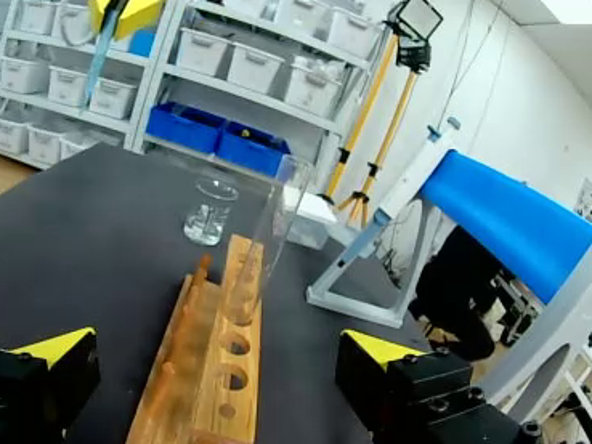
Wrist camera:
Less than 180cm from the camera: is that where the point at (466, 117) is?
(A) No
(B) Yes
(A)

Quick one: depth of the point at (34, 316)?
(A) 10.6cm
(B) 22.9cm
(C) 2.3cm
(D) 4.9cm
(B)

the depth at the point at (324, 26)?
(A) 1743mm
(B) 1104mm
(A)

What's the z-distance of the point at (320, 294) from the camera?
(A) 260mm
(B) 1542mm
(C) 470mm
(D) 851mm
(C)

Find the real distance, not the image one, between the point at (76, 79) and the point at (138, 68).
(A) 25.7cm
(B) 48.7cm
(B)

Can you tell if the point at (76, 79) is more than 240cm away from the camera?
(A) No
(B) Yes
(A)

